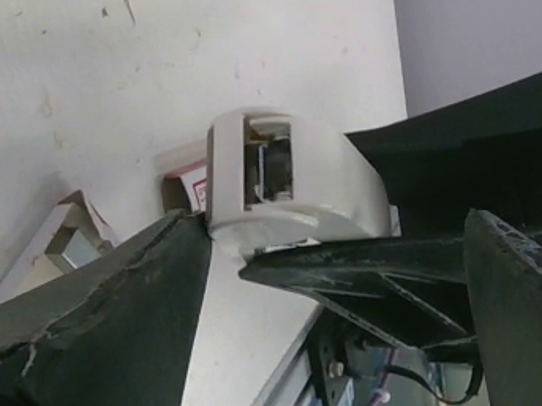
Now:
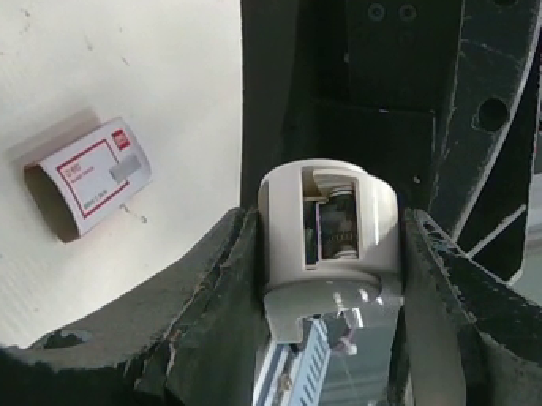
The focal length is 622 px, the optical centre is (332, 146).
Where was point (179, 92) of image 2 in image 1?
hidden
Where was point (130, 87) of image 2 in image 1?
hidden
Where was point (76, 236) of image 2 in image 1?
hidden
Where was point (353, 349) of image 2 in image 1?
out of view
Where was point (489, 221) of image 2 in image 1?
moved
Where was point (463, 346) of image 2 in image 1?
on the gripper
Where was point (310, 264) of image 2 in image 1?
moved
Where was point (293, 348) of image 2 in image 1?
out of view
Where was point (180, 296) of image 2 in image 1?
on the gripper
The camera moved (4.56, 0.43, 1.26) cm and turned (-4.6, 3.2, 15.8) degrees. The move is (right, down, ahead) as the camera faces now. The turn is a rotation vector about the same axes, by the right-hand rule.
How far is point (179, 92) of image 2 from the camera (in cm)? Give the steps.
In image 1: hidden, so can't triangulate
Depth by eye ≈ 41.8 cm
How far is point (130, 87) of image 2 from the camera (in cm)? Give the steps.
In image 1: hidden, so can't triangulate
Depth by eye ≈ 36.7 cm
